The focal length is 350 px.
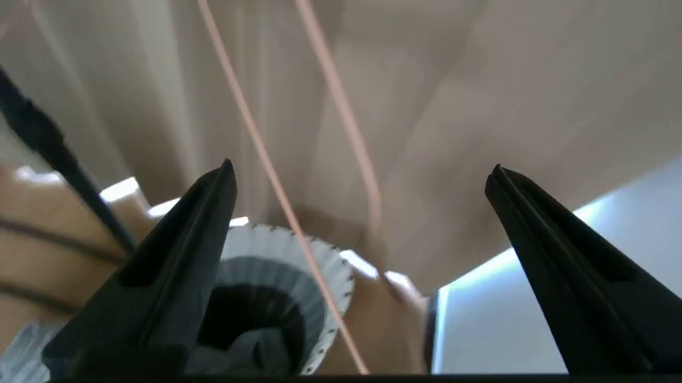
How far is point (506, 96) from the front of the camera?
17.85 inches

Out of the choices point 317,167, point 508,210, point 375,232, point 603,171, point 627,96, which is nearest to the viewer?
point 508,210

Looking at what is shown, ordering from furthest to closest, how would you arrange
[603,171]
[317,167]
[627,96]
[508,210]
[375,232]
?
[375,232] → [317,167] → [603,171] → [627,96] → [508,210]

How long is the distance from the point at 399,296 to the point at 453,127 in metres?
0.755

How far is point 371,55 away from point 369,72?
0.027m

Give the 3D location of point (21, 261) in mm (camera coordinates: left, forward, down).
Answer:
(894, 960, 194)

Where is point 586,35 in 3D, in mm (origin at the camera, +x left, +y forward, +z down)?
(-265, 368, -169)

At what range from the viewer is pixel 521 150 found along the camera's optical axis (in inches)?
20.90

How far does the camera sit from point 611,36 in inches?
14.35

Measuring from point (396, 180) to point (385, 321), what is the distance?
61.1 cm

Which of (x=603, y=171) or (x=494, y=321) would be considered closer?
(x=603, y=171)

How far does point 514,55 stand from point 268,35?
0.303m

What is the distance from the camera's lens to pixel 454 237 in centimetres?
79.9

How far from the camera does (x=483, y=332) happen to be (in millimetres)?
813

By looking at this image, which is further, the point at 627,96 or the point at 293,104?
the point at 293,104

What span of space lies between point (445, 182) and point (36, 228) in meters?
1.157

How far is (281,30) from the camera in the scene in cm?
43.5

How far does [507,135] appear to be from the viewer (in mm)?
511

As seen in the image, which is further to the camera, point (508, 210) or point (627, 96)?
point (627, 96)

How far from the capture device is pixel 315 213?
0.821 metres

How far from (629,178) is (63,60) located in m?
0.896

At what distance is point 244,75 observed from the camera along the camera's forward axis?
50.6 cm

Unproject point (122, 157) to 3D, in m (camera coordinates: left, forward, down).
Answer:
(0.490, 0.773, -0.077)
